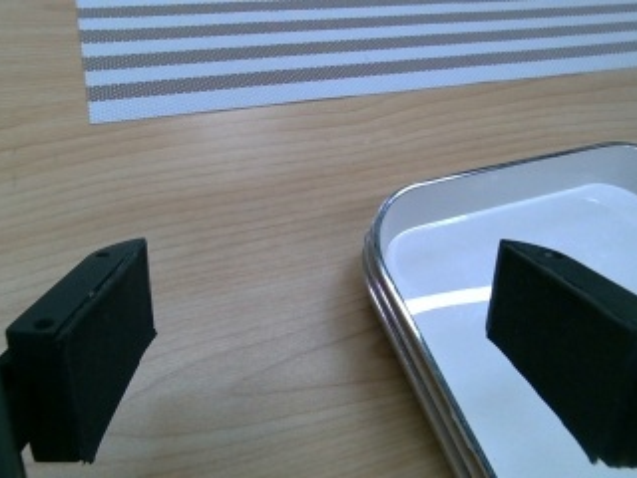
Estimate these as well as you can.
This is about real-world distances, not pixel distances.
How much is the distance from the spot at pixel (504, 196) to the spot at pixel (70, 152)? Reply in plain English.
The Euclidean distance from the spot at pixel (504, 196) to the spot at pixel (70, 152) measures 18.3 cm.
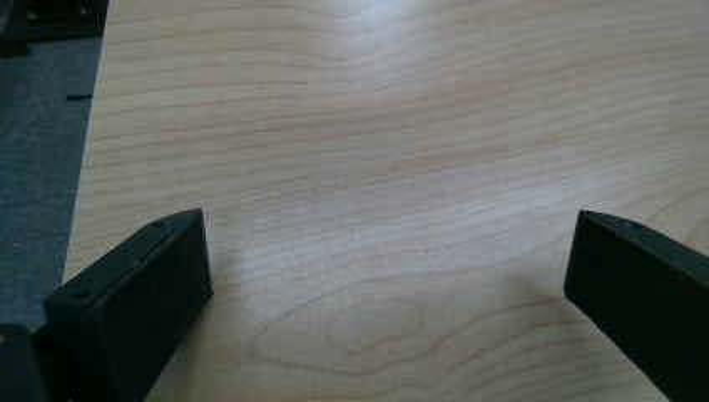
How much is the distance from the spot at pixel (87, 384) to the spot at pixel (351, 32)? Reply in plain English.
The Euclidean distance from the spot at pixel (87, 384) to the spot at pixel (351, 32) measures 13.5 cm.
